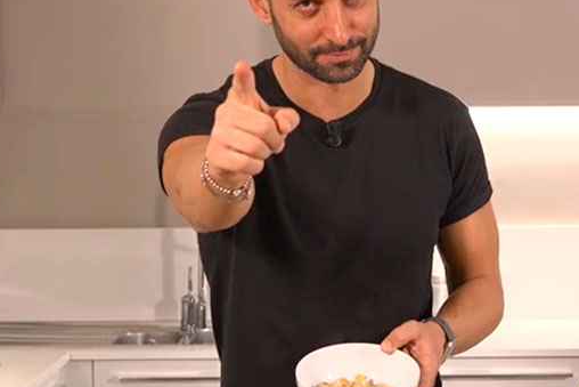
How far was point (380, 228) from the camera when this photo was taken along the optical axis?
240 cm

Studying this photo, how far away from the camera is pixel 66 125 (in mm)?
4586

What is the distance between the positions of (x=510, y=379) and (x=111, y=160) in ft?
4.39

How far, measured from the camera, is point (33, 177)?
463 cm

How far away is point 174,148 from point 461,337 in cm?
50

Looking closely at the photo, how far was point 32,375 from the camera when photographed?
369 centimetres

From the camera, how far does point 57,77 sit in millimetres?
4555

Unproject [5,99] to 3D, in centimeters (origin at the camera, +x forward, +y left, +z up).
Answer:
(460, 80, 26)

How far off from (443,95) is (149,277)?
2168mm

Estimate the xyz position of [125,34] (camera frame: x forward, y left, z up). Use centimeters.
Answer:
(452, 45, 44)

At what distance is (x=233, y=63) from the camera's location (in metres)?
4.48

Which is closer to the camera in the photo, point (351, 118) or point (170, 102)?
point (351, 118)

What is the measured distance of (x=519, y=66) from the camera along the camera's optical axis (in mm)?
4190

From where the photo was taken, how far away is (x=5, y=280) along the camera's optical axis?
181 inches

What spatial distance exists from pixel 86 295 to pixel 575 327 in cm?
137

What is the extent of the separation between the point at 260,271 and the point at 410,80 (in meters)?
0.39

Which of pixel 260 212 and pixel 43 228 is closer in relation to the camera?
pixel 260 212

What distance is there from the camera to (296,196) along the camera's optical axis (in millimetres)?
2397

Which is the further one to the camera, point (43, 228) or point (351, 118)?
point (43, 228)

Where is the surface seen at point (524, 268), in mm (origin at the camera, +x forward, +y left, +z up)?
(4502, -656, -209)

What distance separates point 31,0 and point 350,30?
8.01 ft
